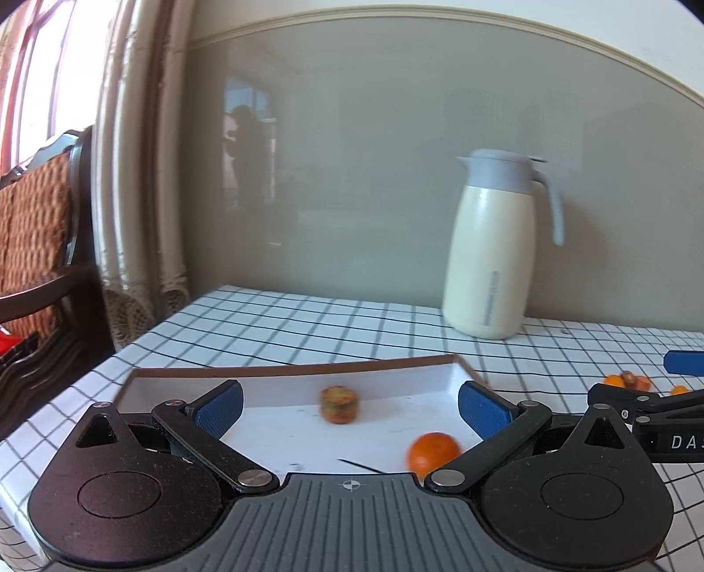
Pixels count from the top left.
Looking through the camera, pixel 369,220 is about 57.1 centimetres away.
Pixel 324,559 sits 4.1 centimetres from the camera.
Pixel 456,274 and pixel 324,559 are 46.4 centimetres apart.
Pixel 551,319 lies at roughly 55.8 centimetres from the camera.
